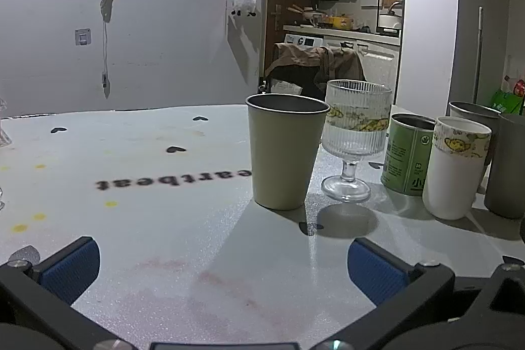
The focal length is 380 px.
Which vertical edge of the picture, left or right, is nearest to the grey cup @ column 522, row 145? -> Right
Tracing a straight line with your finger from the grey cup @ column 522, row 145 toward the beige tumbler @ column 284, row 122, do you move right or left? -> Left
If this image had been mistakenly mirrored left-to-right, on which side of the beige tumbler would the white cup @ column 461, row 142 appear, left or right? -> Left
